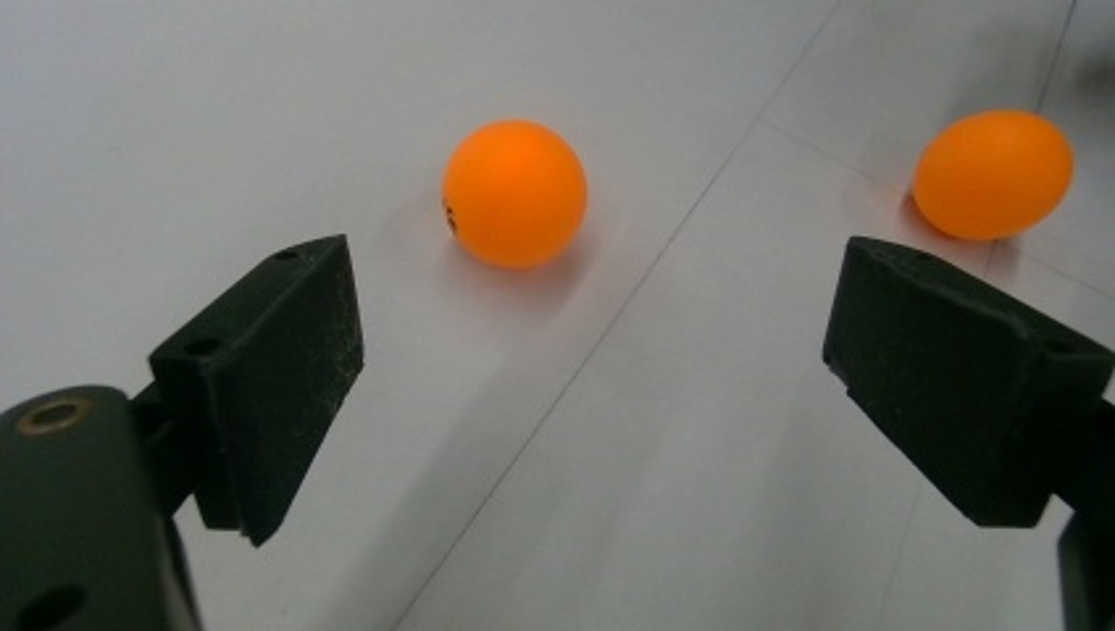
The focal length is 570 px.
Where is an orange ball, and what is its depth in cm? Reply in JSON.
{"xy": [514, 187], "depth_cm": 14.1}
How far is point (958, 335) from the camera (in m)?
0.07
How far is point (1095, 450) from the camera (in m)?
0.06
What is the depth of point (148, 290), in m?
0.15
